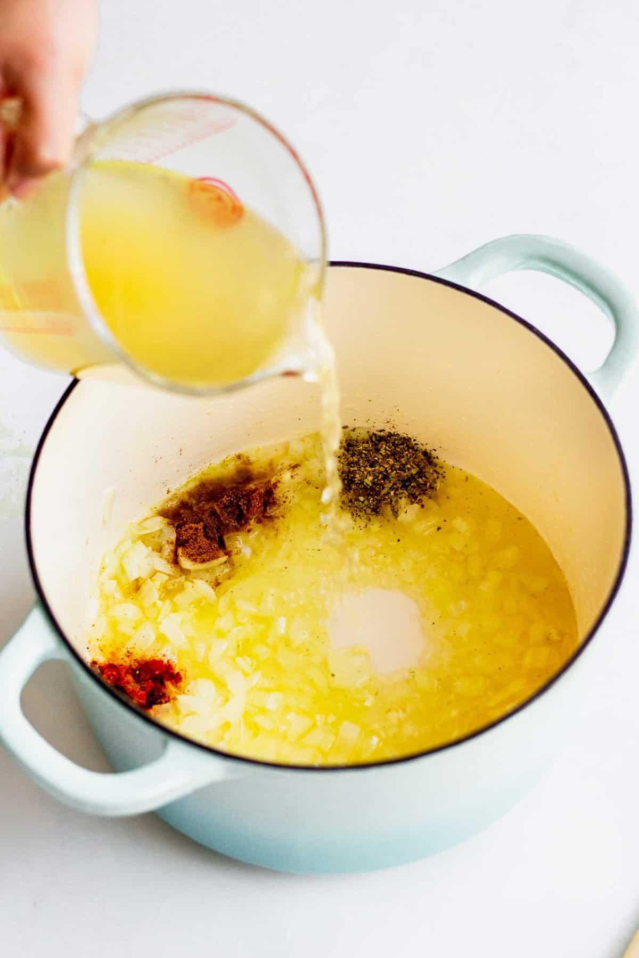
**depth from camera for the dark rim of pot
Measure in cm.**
56.4 centimeters

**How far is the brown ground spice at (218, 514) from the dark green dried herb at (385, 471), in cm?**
8.0 centimeters

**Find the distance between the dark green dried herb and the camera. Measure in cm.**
78.4 centimeters

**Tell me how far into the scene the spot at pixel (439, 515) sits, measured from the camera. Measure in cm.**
78.3 centimeters

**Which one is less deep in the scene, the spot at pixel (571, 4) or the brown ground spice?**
the brown ground spice

